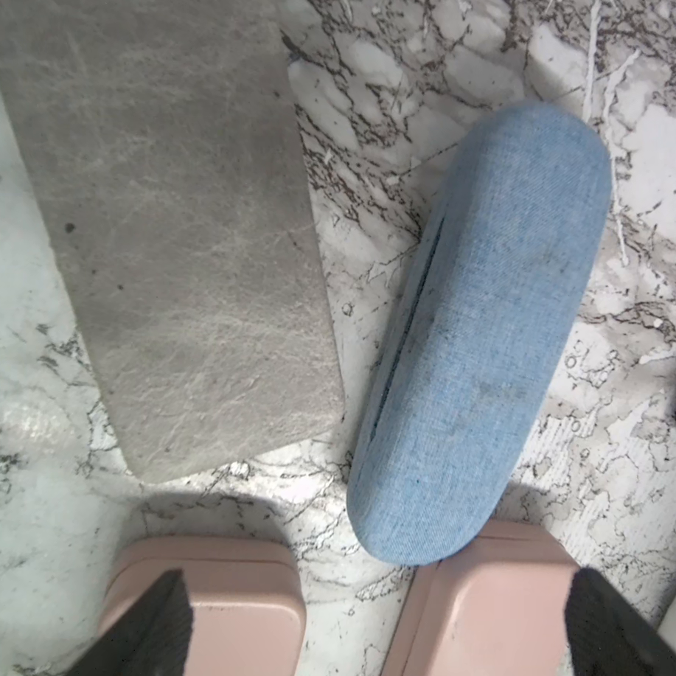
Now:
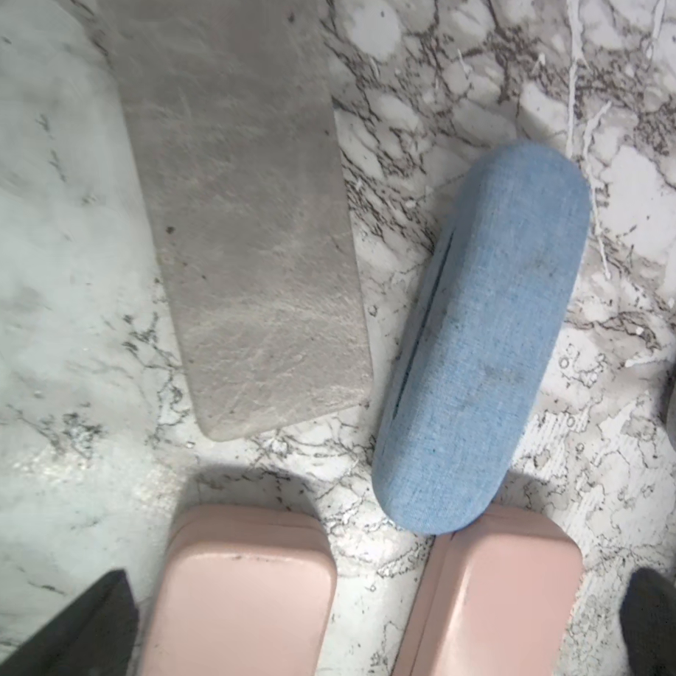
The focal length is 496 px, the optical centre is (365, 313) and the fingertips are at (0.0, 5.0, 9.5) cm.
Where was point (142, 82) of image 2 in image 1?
[14, 24]
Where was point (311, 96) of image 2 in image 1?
[254, 45]
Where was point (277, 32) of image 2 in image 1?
out of view
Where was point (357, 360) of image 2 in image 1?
[323, 381]
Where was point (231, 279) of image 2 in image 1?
[157, 289]
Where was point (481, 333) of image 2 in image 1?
[476, 345]
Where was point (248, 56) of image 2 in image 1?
out of view
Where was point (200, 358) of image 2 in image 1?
[123, 388]
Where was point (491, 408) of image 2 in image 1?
[486, 428]
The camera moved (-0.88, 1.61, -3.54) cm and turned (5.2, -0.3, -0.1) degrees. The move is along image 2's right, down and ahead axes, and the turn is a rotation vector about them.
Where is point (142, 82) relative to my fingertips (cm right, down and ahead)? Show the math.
Same point in image 1: (14, 24)
Lens distortion: small
Without the rotation = (14, 24) rotated by (-5.2, 0.3, 0.1) degrees = (34, 82)
Disparity in x = 34 - 142 = -108 px
Pixels from centre = 34 - 365 = -331 px
Depth = (focal length × move right - pixels from centre × move ahead) / disparity = (496 × (-0.88) - (-331) × (-3.54)) / (-108) = (-436.48 - 1171.74) / (-108) = -1608.22 / (-108) = 14.9 cm
Right of the camera ≈ -6.7 cm
Down from the camera ≈ -6.5 cm
From the fingertips = (right, down, depth) - fingertips = (-6.7, -6.5, 14.9) - (0.0, 5.0, 9.5) = (-6.7, -11.5, 5.4) cm
Is that point where the fingertips would close? no
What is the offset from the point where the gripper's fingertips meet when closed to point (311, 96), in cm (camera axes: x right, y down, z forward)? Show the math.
Same point in image 1: (254, 45)
Lens distortion: small
Without the rotation = (254, 45) rotated by (-5.2, 0.3, 0.1) degrees = (262, 101)
Disparity in x = 262 - 311 = -49 px
Pixels from centre = 262 - 365 = -103 px
Depth = (focal length × move right - pixels from centre × move ahead) / disparity = (496 × (-0.88) - (-103) × (-3.54)) / (-49) = (-436.48 - 364.62) / (-49) = -801.1 / (-49) = 16.3 cm
Right of the camera ≈ -1.8 cm
Down from the camera ≈ -6.7 cm
From the fingertips = (right, down, depth) - fingertips = (-1.8, -6.7, 16.3) - (0.0, 5.0, 9.5) = (-1.8, -11.7, 6.8) cm
Is that point where the fingertips would close? no
